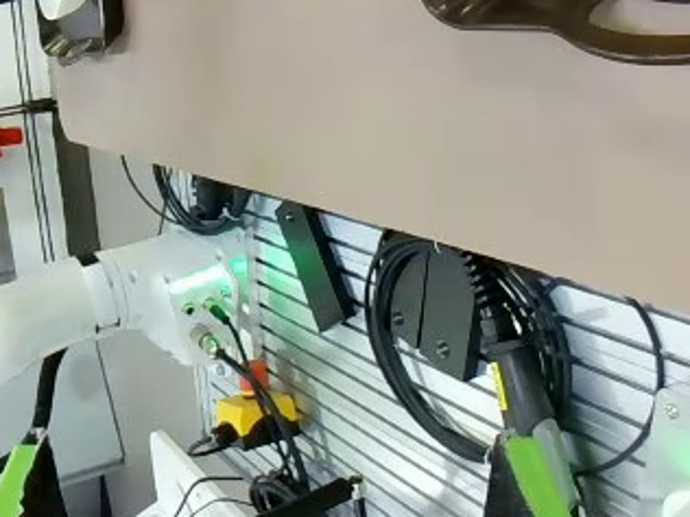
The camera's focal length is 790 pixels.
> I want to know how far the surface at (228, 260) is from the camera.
101.0 cm
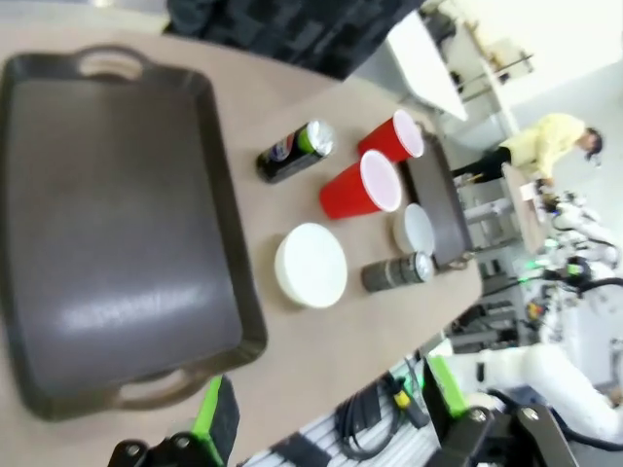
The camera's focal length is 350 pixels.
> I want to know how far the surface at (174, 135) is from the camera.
40.7 cm
